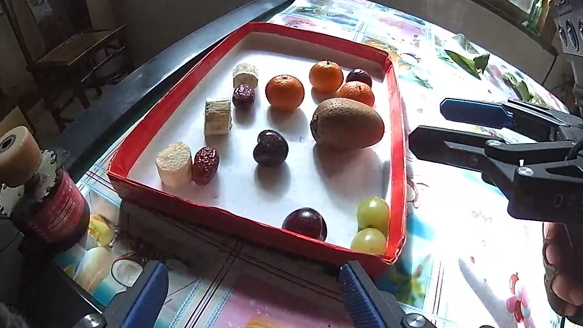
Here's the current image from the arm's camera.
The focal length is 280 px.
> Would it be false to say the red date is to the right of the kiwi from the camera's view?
yes
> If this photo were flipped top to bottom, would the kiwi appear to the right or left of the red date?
right
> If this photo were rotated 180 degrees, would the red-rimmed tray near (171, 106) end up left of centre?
no
